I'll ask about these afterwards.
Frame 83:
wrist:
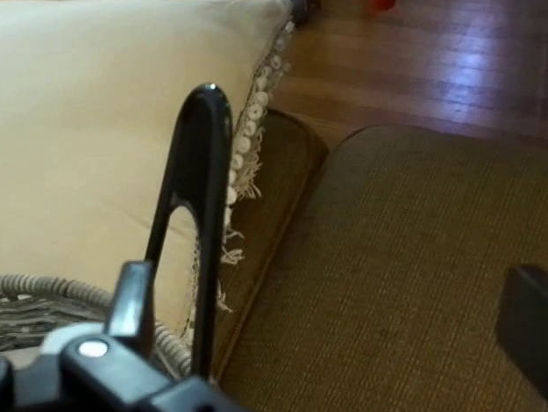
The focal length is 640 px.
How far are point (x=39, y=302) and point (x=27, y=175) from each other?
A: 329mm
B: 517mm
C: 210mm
C
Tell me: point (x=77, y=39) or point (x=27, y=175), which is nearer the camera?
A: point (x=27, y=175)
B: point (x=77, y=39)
A
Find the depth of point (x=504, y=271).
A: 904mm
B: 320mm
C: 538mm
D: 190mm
C
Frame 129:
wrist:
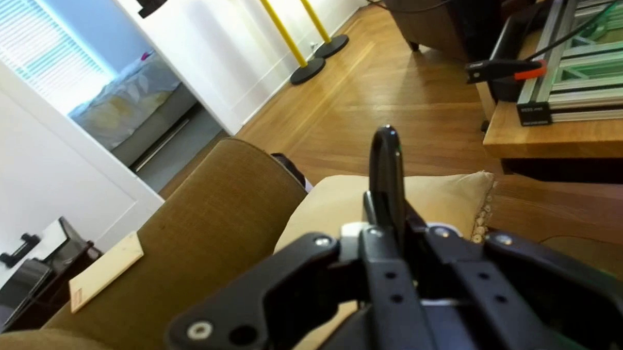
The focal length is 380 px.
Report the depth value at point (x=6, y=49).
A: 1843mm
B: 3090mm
B
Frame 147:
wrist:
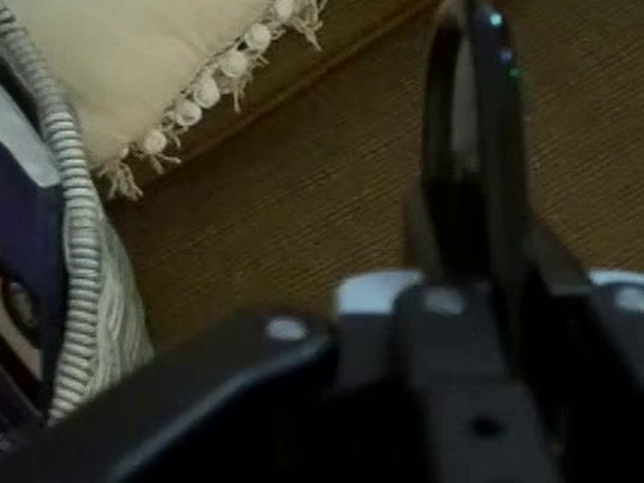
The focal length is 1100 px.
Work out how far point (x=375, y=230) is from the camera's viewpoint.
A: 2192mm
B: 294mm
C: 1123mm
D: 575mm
D
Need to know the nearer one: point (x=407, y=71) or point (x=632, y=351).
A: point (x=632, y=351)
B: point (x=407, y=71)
A
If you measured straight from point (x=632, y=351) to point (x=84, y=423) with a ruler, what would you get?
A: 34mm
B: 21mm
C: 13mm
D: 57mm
D
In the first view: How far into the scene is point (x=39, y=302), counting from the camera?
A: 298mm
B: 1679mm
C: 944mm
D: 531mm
A
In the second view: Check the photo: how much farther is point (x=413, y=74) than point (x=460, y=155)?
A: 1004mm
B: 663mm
B
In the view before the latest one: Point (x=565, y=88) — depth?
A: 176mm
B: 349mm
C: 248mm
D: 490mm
D
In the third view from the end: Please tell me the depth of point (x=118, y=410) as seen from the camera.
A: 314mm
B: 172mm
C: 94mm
C
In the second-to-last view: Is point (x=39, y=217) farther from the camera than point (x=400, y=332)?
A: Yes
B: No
A
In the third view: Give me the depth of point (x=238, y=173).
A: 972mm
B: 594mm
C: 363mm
B
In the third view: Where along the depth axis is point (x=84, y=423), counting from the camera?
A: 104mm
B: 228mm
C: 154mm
A
